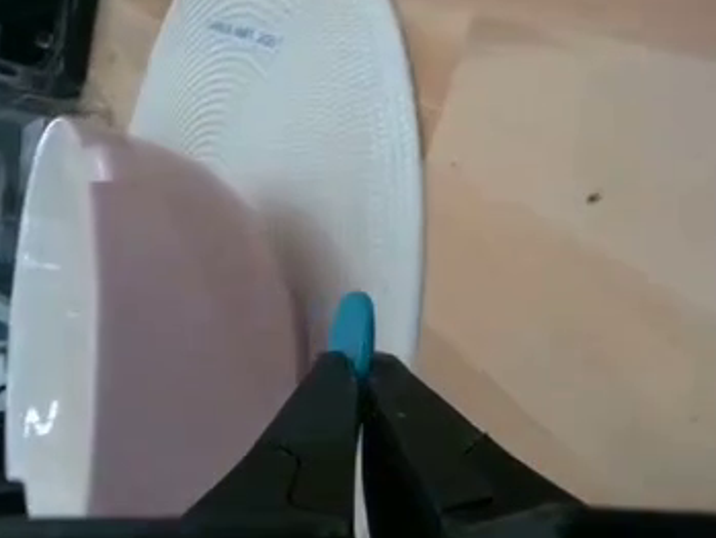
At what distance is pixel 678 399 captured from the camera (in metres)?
0.142

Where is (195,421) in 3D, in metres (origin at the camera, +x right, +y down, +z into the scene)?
(-0.044, 0.041, 0.176)

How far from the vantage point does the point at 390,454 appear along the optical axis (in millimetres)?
77

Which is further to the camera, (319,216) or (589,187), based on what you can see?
(319,216)

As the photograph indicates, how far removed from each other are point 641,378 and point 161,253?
124 mm

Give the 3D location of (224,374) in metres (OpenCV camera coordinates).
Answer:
(-0.038, 0.030, 0.185)

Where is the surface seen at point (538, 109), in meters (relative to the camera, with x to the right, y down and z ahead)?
(0.046, -0.041, 0.178)

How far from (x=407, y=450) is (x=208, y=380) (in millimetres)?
117

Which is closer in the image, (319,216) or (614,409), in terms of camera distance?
(614,409)

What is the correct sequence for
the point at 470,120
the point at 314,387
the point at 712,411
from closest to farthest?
the point at 314,387 < the point at 712,411 < the point at 470,120

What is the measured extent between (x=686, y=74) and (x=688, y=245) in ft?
0.117

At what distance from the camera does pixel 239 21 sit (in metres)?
0.352

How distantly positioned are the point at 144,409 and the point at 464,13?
0.148 metres

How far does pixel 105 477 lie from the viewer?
0.519 ft

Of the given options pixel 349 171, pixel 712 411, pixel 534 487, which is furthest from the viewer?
pixel 349 171

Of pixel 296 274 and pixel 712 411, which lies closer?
pixel 712 411

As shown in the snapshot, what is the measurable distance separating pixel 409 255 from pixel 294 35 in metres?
0.137

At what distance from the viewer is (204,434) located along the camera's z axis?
0.178 m

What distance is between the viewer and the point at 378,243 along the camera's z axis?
227mm

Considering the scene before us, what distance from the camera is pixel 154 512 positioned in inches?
6.64

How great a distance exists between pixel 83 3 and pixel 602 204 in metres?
0.630

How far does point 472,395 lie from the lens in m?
0.189

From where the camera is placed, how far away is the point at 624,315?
15.4 cm
